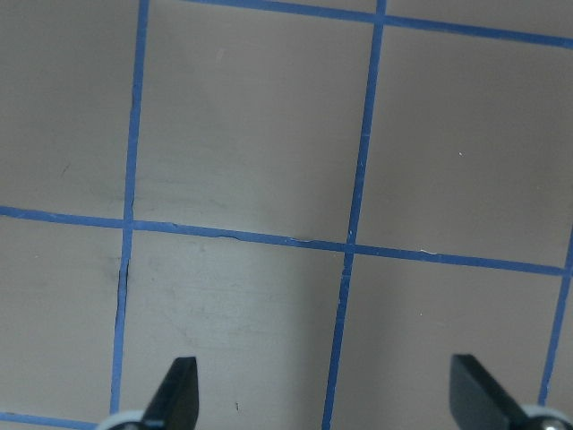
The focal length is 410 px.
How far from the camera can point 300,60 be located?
0.427m

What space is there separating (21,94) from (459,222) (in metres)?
0.482

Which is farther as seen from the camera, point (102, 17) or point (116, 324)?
point (116, 324)

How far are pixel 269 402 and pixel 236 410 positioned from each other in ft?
0.125

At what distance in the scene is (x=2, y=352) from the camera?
46.2cm

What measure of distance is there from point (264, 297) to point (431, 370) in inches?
8.05

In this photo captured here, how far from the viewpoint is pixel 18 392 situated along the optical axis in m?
0.467

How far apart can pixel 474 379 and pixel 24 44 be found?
0.499 meters

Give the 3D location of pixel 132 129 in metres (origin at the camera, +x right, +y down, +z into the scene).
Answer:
(-0.165, -0.089, 0.435)

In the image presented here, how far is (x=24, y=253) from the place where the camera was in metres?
0.449

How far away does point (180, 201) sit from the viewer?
0.443 metres

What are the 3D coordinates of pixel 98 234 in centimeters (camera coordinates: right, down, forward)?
(-20.7, 2.2, 44.7)

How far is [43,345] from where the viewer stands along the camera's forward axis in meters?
0.461

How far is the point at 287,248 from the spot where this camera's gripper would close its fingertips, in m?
0.290

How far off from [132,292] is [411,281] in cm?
30.6

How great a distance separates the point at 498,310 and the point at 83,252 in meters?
0.459

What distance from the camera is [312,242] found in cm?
44.9

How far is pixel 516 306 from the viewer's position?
1.499ft

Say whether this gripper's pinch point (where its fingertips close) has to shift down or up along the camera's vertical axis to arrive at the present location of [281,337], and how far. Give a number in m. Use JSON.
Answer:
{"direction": "down", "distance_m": 0.078}

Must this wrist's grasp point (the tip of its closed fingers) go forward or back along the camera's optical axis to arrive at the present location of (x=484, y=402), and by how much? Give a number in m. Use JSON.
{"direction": "back", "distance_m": 0.041}

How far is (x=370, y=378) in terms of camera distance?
18.34 inches

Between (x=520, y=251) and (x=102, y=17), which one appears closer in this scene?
(x=102, y=17)

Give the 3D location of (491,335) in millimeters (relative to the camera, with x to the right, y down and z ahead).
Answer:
(224, 135, 460)

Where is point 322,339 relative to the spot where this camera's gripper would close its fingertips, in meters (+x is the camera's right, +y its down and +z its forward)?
(0.024, 0.081, 0.300)

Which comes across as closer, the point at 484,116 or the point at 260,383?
the point at 484,116
